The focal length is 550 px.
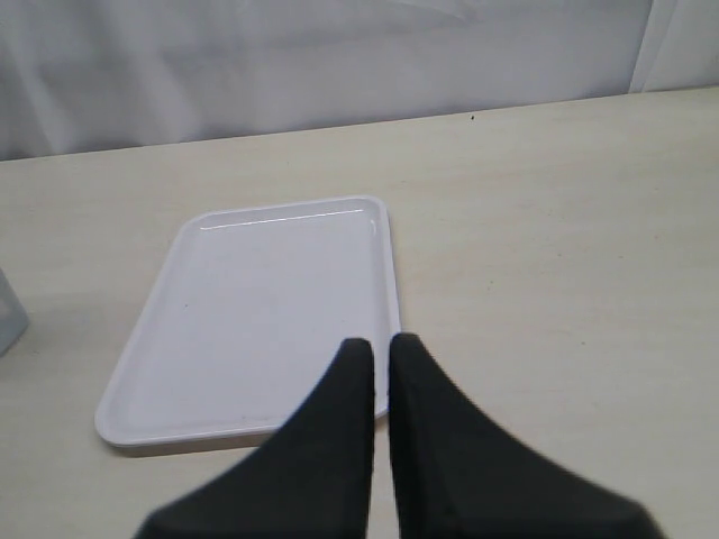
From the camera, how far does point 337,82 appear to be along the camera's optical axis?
0.687 meters

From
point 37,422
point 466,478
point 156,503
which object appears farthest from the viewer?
point 37,422

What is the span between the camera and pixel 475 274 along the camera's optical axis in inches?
16.28

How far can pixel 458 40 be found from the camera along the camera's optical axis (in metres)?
0.648

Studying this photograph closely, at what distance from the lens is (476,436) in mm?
75

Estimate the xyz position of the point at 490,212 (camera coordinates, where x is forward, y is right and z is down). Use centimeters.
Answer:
(48.6, 11.6, -3.0)

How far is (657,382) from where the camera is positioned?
1.031 ft

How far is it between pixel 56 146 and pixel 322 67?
0.390 m

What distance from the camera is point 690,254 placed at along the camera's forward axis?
404 millimetres

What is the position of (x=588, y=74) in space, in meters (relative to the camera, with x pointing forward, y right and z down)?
(0.664, 0.273, -0.205)

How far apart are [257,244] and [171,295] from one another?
0.088 m

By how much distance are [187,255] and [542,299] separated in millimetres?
298

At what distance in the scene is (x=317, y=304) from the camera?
1.343ft

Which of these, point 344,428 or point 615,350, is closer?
point 344,428

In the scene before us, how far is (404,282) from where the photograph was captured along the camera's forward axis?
16.40 inches

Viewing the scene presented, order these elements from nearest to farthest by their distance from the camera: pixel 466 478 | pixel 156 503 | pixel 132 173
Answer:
1. pixel 466 478
2. pixel 156 503
3. pixel 132 173

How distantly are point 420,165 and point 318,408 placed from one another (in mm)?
517

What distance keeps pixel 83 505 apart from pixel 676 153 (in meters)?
0.559

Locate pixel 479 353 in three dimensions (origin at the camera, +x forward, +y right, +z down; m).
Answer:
(0.348, 0.076, 0.066)

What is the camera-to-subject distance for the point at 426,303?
15.45 inches

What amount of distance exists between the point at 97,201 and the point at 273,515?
62.6 centimetres

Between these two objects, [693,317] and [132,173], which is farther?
[132,173]

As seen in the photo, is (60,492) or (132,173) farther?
(132,173)
